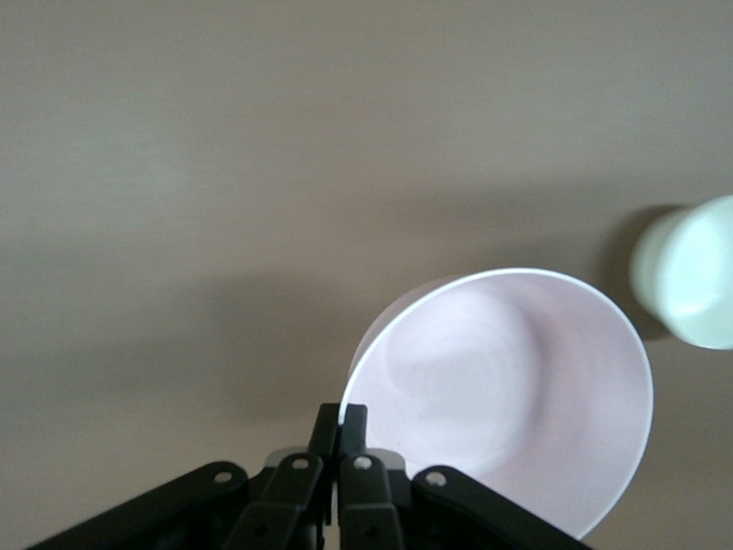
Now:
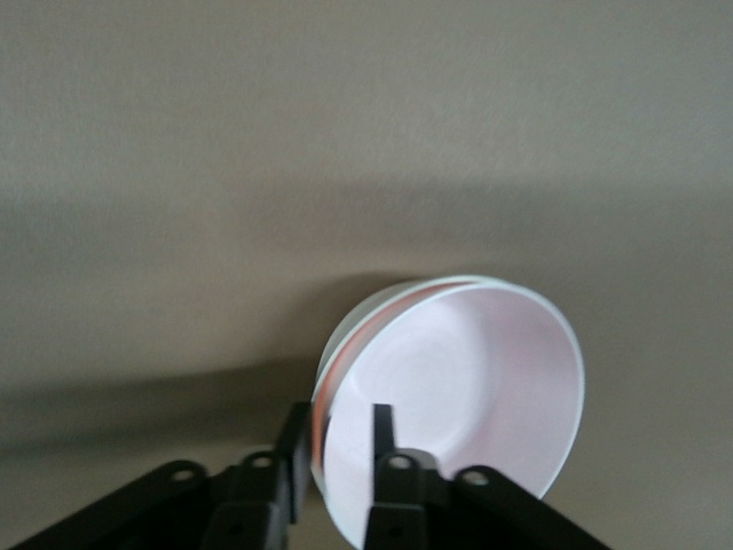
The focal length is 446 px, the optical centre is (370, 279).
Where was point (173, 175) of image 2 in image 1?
[568, 158]
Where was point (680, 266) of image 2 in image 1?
out of view
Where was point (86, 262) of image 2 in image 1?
[526, 204]
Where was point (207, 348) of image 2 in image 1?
[576, 248]
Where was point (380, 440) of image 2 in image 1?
on the gripper
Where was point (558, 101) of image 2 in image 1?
out of view
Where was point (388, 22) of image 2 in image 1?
[676, 67]
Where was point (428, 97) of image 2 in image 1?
[695, 104]
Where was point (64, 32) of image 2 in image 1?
[530, 94]
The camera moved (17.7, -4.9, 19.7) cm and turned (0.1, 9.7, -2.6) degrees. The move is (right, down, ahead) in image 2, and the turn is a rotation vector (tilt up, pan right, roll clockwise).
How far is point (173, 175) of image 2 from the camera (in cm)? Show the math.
Same point in image 1: (568, 158)
Lens distortion: small
Corrected for the turn = (568, 158) rotated by (-0.1, -9.7, 2.6) degrees = (488, 173)
Disparity in x = 488 - 173 = 315 px
Pixels from centre = 488 - 370 = 118 px
Depth = (focal length × move right - pixels from centre × move ahead) / disparity = (446 × 17.7 - 118 × 19.7) / 315 = (7894.2 - 2324.6) / 315 = 5569.6 / 315 = 17.7 cm
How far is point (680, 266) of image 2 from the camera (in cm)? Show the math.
Same point in image 1: out of view, so can't triangulate
Depth by eye ≈ 25.2 cm
